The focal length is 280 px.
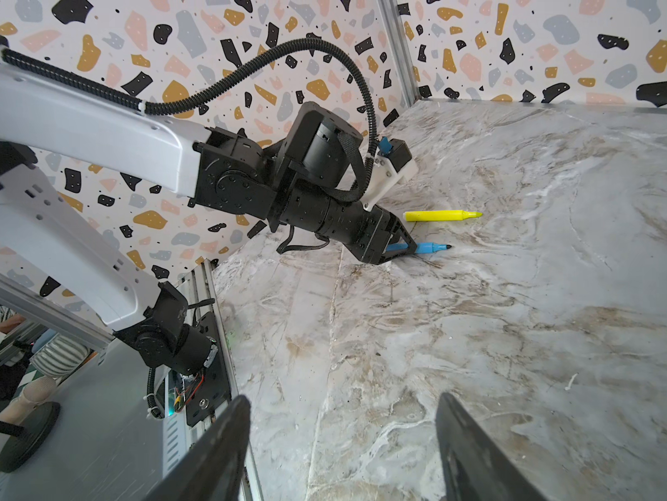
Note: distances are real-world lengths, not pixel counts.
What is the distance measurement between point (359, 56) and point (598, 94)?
0.517 meters

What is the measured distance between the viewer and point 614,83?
441 millimetres

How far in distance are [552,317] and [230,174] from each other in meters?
0.354

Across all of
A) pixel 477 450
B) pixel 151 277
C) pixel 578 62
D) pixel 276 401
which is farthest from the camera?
pixel 578 62

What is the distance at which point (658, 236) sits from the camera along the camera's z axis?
0.287 metres

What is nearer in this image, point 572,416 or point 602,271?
point 572,416

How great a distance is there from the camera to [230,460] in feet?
0.260

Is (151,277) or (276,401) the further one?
(151,277)

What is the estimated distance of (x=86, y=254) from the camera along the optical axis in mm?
325

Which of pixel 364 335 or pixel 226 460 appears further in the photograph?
pixel 364 335

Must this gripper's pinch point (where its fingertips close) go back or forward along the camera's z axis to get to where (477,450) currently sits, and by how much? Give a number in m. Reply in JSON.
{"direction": "back", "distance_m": 0.027}

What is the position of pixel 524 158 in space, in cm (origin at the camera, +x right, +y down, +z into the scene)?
(31.5, -14.2, 44.9)

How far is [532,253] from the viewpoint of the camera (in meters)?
0.341

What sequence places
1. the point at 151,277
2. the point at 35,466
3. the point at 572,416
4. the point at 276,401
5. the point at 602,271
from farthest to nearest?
the point at 35,466 > the point at 151,277 > the point at 276,401 > the point at 602,271 > the point at 572,416

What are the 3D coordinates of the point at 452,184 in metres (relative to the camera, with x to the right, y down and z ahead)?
(0.211, -0.109, 0.490)

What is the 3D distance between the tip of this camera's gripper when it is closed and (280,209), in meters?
0.245

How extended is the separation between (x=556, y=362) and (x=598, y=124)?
0.383 metres

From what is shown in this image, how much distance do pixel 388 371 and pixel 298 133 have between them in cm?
26.8

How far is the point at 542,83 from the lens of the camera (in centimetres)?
52.6

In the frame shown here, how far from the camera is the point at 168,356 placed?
415mm

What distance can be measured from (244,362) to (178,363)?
97 millimetres

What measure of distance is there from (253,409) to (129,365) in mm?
368

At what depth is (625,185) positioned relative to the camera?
33.9 centimetres

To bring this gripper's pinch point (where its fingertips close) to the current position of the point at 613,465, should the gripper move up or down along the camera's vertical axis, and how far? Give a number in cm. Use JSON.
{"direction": "down", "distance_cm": 10.3}

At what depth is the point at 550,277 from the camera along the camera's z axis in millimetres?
312

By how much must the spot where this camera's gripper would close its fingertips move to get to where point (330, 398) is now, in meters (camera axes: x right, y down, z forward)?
(-0.005, 0.120, 0.252)

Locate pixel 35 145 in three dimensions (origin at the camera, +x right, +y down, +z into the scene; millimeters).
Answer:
(-247, -81, 241)
